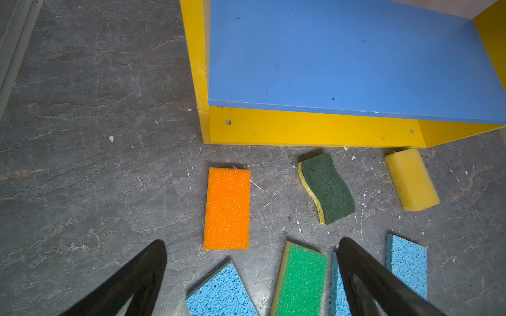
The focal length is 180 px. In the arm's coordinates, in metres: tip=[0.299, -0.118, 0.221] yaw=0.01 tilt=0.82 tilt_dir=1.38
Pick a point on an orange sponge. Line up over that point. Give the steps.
Orange sponge: pixel (227, 207)
Spot straight below the gripper: (227, 228)
Offset right in the image ≈ -0.001 m
Offset up in the image ≈ 0.029 m
Image right, in the arm's axes = (cos(yaw), sin(yaw)) = (cos(0.01), sin(0.01)) = (1.000, 0.010)
Image up, in the arm's axes = (-sin(yaw), cos(yaw)) = (-0.010, 1.000)
Move = offset right × image right + offset up × image up = -0.001 × (1.000, 0.010) + 0.029 × (-0.010, 1.000) = (-0.001, 0.029) m
New position = tip + move = (0.299, -0.118) + (-0.001, 0.029) = (0.298, -0.089) m
Distance to move = √((-0.001)² + 0.029²) = 0.029 m
Lined up before the move (within 0.02 m)? 0.029 ≥ 0.02, so no
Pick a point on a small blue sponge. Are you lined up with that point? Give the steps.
Small blue sponge: pixel (220, 296)
Spot straight below the gripper: (227, 228)
Offset right in the image ≈ -0.005 m
Offset up in the image ≈ -0.084 m
Image right, in the arm's axes = (cos(yaw), sin(yaw)) = (cos(0.01), sin(0.01)) = (1.000, 0.010)
Image up, in the arm's axes = (-sin(yaw), cos(yaw)) = (-0.010, 1.000)
Move = offset right × image right + offset up × image up = -0.005 × (1.000, 0.010) + (-0.084) × (-0.010, 1.000) = (-0.004, -0.084) m
New position = tip + move = (0.299, -0.118) + (-0.004, -0.084) = (0.295, -0.202) m
Distance to move = √((-0.004)² + (-0.084)²) = 0.084 m
Lined up (within 0.02 m)? 0.084 ≥ 0.02, so no
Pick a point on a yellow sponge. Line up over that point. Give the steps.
Yellow sponge: pixel (413, 184)
Spot straight below the gripper: (227, 228)
Offset right in the image ≈ 0.367 m
Offset up in the image ≈ 0.070 m
Image right, in the arm's axes = (cos(yaw), sin(yaw)) = (cos(0.01), sin(0.01)) = (1.000, 0.010)
Image up, in the arm's axes = (-sin(yaw), cos(yaw)) = (-0.010, 1.000)
Move = offset right × image right + offset up × image up = 0.367 × (1.000, 0.010) + 0.070 × (-0.010, 1.000) = (0.366, 0.074) m
New position = tip + move = (0.299, -0.118) + (0.366, 0.074) = (0.665, -0.044) m
Distance to move = √(0.366² + 0.074²) = 0.373 m
Lined up before the move (within 0.02 m)? 0.373 ≥ 0.02, so no
